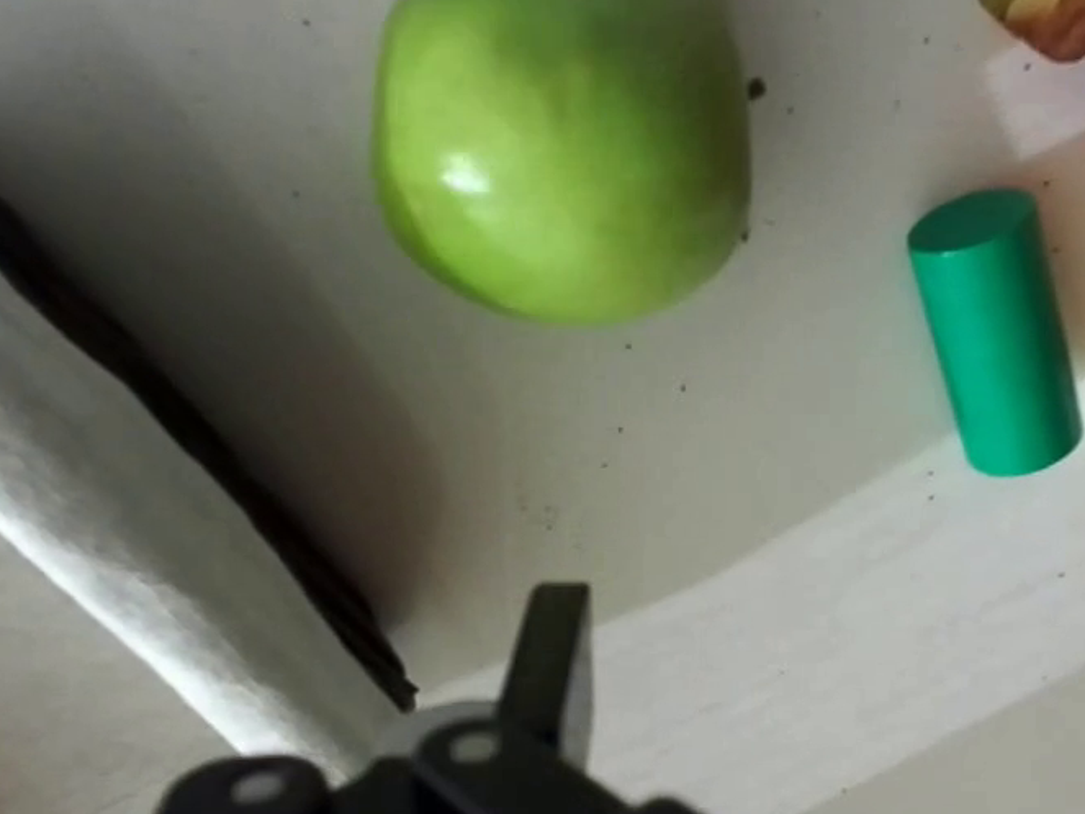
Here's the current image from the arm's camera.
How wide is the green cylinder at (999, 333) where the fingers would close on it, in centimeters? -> 2.8 cm
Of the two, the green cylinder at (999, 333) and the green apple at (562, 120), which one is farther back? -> the green cylinder
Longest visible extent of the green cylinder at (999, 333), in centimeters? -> 6.6 cm
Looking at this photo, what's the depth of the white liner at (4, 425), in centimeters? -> 17.7 cm
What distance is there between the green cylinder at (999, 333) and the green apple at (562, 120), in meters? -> 0.117 m
